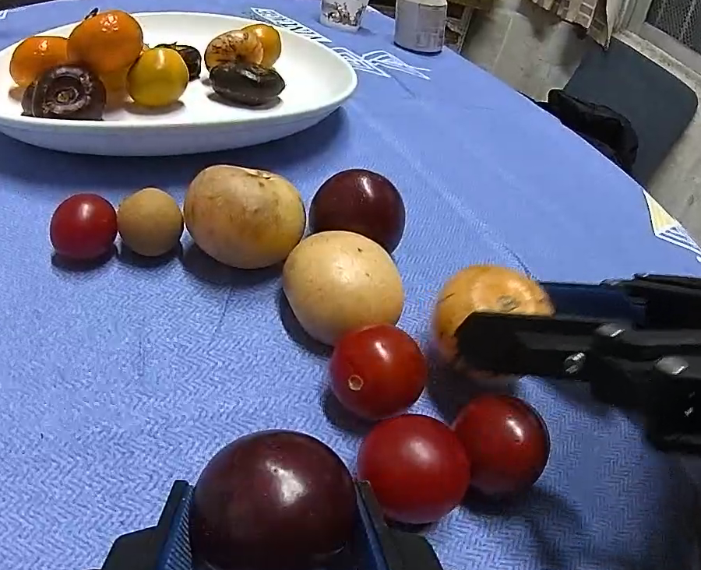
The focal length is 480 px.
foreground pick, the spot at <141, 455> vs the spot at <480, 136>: the spot at <141, 455>
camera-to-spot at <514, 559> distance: 12.5 cm
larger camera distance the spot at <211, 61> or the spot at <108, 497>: the spot at <211, 61>
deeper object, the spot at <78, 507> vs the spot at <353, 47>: the spot at <353, 47>
